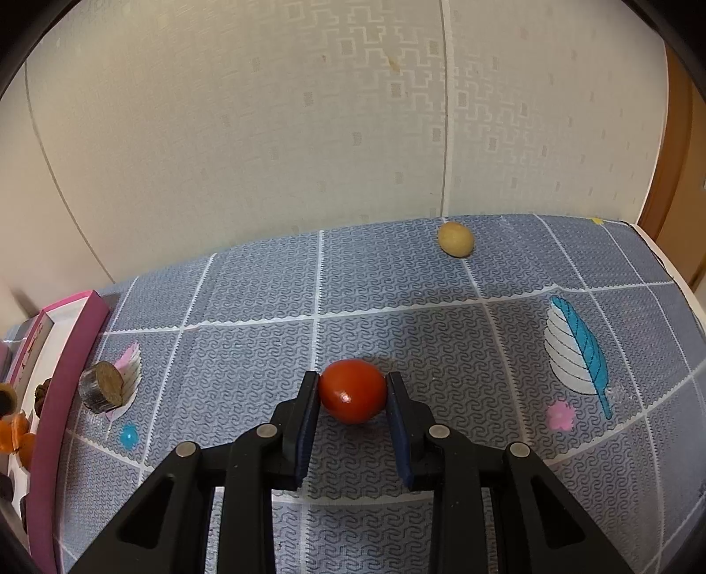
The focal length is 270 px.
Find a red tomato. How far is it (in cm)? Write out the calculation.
Pixel: (353, 390)
Edges: (353, 358), (353, 424)
Apparent size = 424 - 358 = 66 px
True size ~ 2.8 cm
Distance = focal length * true size / apparent size = 270 * 2.8 / 66 = 11.5 cm
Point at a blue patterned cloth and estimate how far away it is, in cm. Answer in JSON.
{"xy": [397, 287], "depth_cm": 18.6}
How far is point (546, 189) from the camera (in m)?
0.220
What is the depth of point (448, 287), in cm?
18.3
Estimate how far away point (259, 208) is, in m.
0.216
